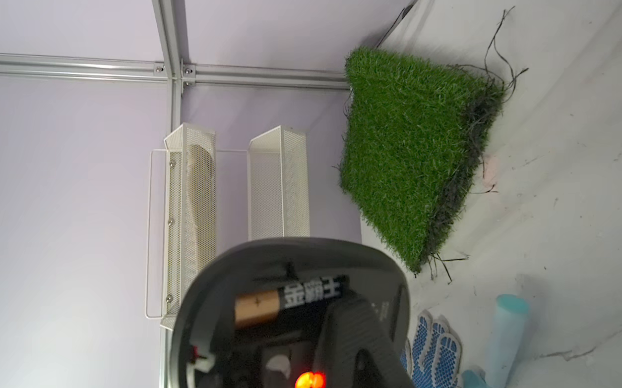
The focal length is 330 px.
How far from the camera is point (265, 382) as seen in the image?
0.289ft

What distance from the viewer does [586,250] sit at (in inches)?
13.04

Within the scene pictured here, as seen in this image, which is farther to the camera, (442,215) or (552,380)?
(442,215)

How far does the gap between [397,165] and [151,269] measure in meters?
0.49

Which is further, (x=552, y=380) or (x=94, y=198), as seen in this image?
(x=94, y=198)

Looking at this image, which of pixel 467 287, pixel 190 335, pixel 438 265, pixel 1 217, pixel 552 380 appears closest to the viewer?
pixel 190 335

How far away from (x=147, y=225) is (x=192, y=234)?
0.592ft

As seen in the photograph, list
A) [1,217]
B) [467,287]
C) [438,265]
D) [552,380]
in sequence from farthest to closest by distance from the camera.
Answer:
[1,217]
[438,265]
[467,287]
[552,380]

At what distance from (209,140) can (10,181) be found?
0.43 m

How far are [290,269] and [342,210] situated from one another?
0.69 meters

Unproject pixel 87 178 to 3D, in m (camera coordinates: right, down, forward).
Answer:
(-0.463, -0.031, 0.614)

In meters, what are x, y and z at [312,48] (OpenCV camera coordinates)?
(-0.005, -0.276, 0.700)

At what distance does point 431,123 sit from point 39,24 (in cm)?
65.9

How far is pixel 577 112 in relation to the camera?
0.34 metres

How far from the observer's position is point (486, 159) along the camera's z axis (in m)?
0.43

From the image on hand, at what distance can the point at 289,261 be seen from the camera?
10.4 cm

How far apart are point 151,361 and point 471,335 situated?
0.55 meters

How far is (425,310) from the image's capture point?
0.53 m

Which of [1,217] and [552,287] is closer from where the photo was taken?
[552,287]

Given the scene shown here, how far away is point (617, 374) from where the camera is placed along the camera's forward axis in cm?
31.0

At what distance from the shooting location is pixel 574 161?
0.34 metres

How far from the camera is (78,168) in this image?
0.61m

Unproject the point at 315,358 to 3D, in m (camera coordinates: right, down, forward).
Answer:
(0.001, 0.049, 0.109)
